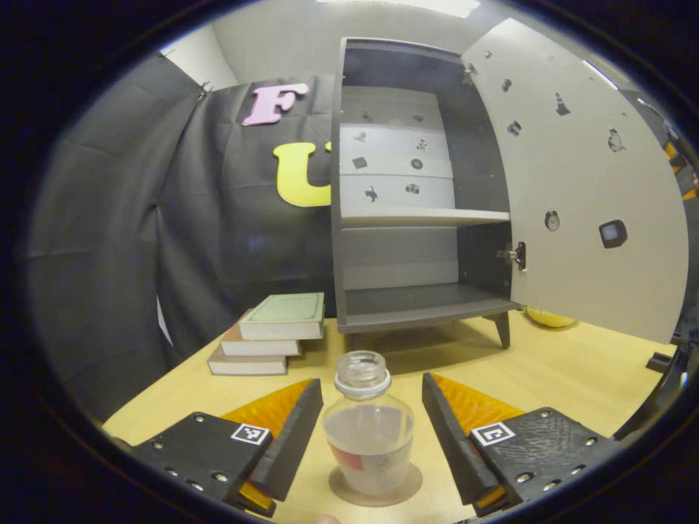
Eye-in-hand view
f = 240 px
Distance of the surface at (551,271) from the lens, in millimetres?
Somewhere near 289 mm.

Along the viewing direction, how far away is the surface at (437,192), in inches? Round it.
I'd say 27 in.

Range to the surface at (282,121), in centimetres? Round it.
84 cm from the camera.

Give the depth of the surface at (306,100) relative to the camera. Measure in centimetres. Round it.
85 cm.

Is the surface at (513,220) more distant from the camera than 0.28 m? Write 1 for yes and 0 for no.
1

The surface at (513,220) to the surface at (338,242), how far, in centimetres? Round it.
My estimate is 36 cm.

